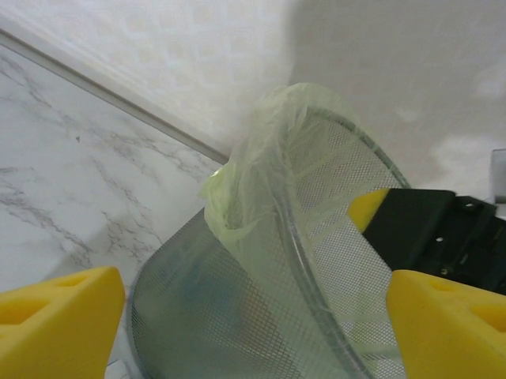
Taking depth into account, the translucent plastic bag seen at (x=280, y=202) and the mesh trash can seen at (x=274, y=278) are 4.3cm apart.
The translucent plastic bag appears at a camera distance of 17.0cm.
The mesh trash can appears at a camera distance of 17.4cm.
